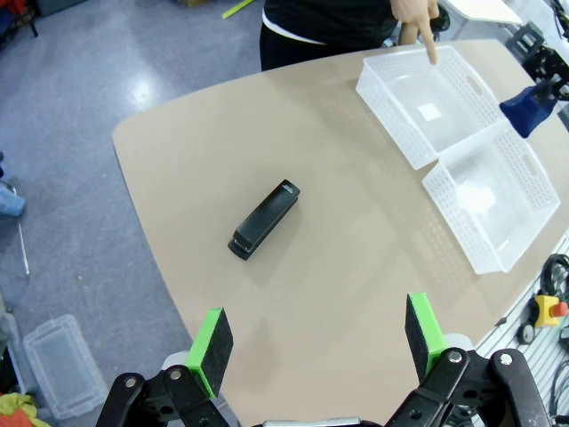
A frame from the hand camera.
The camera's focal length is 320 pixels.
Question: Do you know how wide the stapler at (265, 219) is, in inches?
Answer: 1.3 inches.

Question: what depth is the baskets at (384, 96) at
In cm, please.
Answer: 50.3 centimetres.

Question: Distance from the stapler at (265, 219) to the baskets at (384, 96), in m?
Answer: 0.303 metres.

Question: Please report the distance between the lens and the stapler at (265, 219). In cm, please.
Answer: 39.5 centimetres.

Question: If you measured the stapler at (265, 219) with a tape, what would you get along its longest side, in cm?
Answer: 11.9 centimetres.

